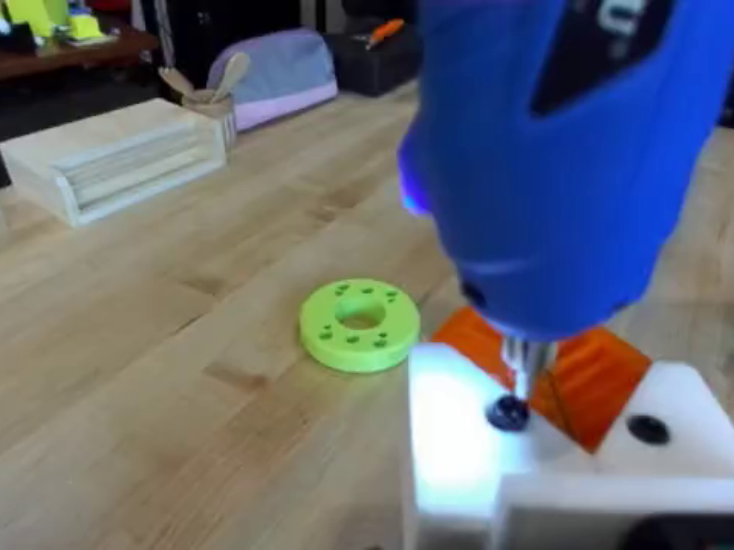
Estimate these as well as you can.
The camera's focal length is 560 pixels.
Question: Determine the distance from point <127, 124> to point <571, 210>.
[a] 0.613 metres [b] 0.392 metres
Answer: a

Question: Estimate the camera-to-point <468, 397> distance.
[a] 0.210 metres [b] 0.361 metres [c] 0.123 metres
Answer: c

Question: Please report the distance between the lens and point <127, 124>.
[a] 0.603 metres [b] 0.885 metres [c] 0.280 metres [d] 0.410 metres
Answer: a

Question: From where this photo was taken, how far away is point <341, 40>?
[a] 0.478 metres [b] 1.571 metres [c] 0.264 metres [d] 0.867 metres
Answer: d

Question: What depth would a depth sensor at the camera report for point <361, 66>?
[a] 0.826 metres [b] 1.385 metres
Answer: a

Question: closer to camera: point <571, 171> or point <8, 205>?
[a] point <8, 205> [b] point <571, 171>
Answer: b

